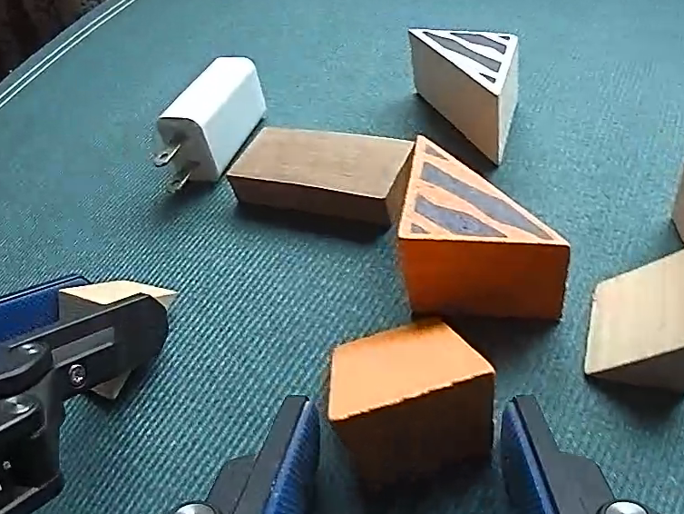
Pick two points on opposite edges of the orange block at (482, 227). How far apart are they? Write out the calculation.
Real size ≈ 3.7 cm
Endpoints: (399, 224), (554, 231)
Size in pixels = √((554 - 399)² + (231 - 224)²) = 155 px
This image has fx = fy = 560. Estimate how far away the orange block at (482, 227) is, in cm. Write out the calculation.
Distance = focal length × real size / size in pixels = 560 × 3.7 / 155 = 13.4 cm
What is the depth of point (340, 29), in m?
0.275
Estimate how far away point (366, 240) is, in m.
0.175
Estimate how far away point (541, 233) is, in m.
0.129
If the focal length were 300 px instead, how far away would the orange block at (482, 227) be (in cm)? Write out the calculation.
Distance = focal length × real size / size in pixels = 300 × 3.7 / 155 = 7.2 cm
